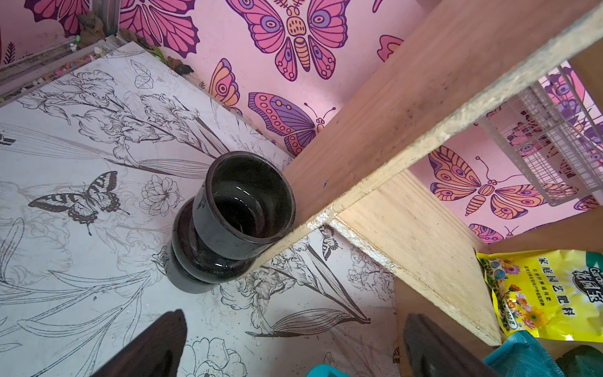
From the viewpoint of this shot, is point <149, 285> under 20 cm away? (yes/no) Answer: No
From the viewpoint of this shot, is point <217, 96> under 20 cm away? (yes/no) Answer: No
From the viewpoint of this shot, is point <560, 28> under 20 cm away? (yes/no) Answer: Yes
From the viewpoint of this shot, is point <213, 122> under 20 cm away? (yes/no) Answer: No
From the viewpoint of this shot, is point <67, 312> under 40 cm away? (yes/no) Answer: Yes
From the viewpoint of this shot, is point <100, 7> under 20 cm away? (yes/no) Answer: No
